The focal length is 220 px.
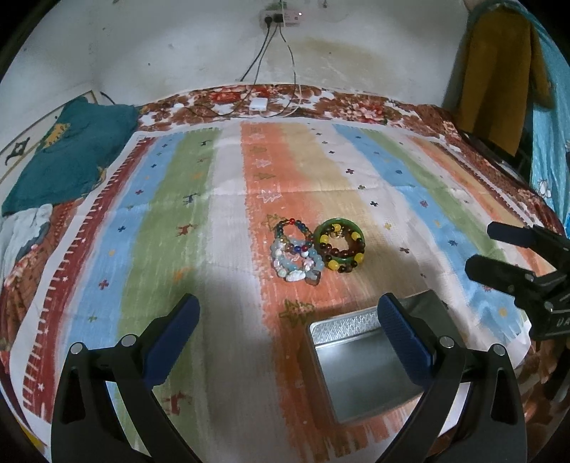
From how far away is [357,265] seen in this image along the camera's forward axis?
29.0 centimetres

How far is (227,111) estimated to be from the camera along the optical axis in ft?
2.389

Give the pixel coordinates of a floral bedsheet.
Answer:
(360,106)

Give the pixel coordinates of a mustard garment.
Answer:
(495,78)

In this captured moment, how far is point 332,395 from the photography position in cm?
16.7

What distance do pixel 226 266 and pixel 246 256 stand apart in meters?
0.031

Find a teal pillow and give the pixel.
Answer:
(67, 156)

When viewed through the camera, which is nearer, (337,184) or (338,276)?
(338,276)

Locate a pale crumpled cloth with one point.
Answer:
(25, 228)

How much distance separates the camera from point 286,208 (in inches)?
14.33

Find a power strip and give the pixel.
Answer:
(281, 15)

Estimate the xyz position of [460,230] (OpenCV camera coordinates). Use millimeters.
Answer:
(369, -11, 364)

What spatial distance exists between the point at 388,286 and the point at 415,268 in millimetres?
62

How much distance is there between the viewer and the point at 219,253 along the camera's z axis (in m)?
0.285

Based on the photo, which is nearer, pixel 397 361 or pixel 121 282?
pixel 397 361

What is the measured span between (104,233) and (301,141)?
20.78 inches

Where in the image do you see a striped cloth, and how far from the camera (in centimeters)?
[171,221], 32.0 centimeters

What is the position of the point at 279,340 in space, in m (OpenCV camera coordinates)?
(-0.010, 0.111, 0.211)

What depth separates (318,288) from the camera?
0.855 feet

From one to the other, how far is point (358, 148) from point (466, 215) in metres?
0.351

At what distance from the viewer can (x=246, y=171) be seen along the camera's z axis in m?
0.438

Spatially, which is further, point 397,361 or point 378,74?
point 378,74

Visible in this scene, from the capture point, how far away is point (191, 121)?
2.206ft
